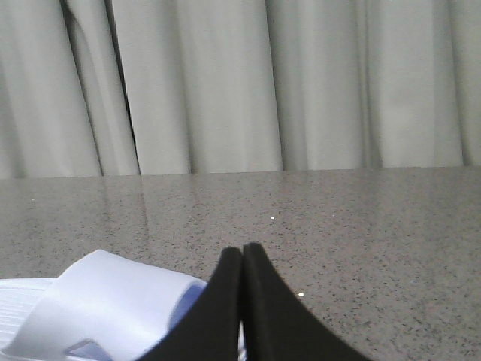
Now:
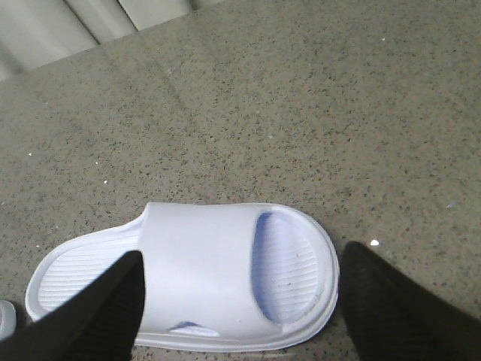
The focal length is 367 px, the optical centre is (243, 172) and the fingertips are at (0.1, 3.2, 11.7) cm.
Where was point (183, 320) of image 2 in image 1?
[87, 338]
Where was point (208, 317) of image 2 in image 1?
[113, 340]
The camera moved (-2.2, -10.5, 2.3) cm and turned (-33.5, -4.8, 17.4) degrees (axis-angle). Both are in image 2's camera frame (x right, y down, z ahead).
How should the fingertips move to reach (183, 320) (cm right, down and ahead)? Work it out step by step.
Same point in image 1: (87, 338)
Lens distortion: small
With the camera's turn undone = (87, 338) rotated by (33.5, 4.8, -17.4) degrees = (155, 144)
Parallax in y = 144 - 320 = -176 px
Pixels from centre = 144 - 172 = -28 px
Depth = (focal length * move down - pixels from centre * move ahead) / parallax = (367 * (-10.5) - (-28) * 2.3) / (-176) = (-3853.5 - (-64.4)) / (-176) = -3789.1 / (-176) = 21.5 cm
Right of the camera = (x - centre x) * depth / focal length = (183 - 243) * 21.5 / 367 = -3.5 cm
Down from the camera = (y - centre y) * depth / focal length = (320 - 172) * 21.5 / 367 = 8.7 cm
Offset = (right, down, depth) - fingertips = (-3.5, 8.7, 21.5) - (0.1, 3.2, 11.7) = (-3.6, 5.5, 9.8) cm
Between the fingers? no
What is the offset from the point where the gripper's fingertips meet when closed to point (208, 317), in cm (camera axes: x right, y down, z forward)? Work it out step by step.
Same point in image 1: (113, 340)
Lens distortion: small
With the camera's turn undone = (113, 340) rotated by (33.5, 4.8, -17.4) degrees = (176, 139)
Parallax in y = 139 - 317 = -178 px
Pixels from centre = 139 - 172 = -33 px
Depth = (focal length * move down - pixels from centre * move ahead) / parallax = (367 * (-10.5) - (-33) * 2.3) / (-178) = (-3853.5 - (-75.9)) / (-178) = -3777.6 / (-178) = 21.2 cm
Right of the camera = (x - centre x) * depth / focal length = (208 - 243) * 21.2 / 367 = -2.0 cm
Down from the camera = (y - centre y) * depth / focal length = (317 - 172) * 21.2 / 367 = 8.4 cm
Offset = (right, down, depth) - fingertips = (-2.0, 8.4, 21.2) - (0.1, 3.2, 11.7) = (-2.1, 5.2, 9.5) cm
Between the fingers? no
